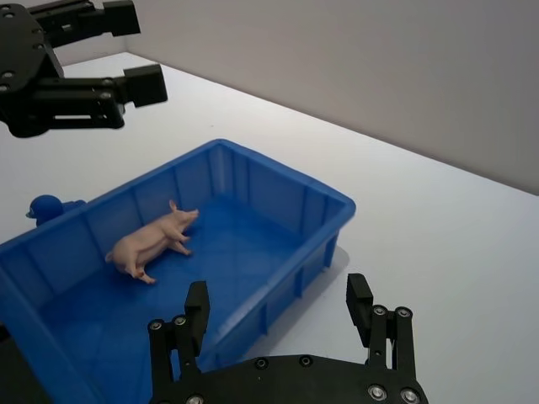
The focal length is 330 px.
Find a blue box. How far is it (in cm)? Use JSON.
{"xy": [264, 233], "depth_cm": 35.5}
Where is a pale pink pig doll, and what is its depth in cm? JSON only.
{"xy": [143, 246], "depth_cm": 30.0}
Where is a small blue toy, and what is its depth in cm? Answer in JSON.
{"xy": [45, 208], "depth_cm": 32.5}
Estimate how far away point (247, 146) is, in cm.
49.8
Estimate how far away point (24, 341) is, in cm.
19.0
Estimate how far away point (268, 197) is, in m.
0.356
